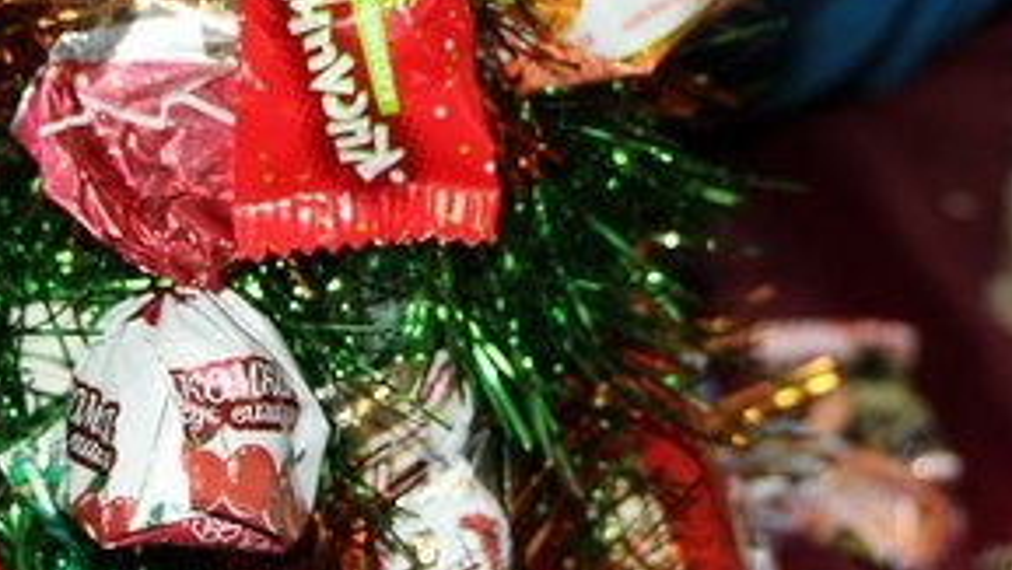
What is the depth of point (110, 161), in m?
0.536
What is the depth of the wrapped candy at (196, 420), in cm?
52.8
